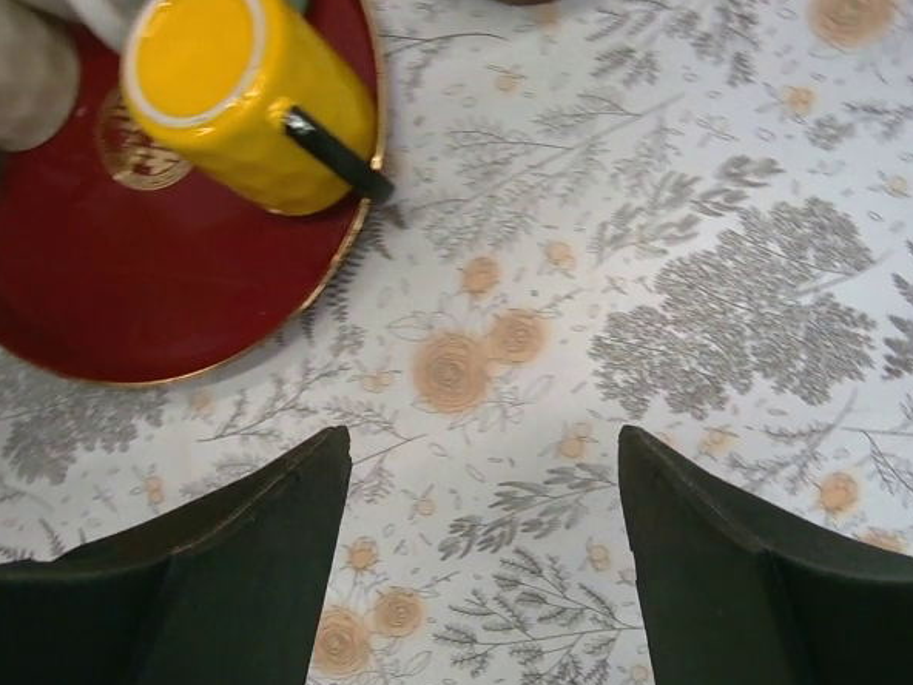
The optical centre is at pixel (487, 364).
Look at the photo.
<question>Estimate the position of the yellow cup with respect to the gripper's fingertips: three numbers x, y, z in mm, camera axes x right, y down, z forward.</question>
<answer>(-104, -135, 97)</answer>
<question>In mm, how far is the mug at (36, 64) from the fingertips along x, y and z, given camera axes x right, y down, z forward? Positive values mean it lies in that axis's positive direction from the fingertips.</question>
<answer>(-249, -186, 183)</answer>
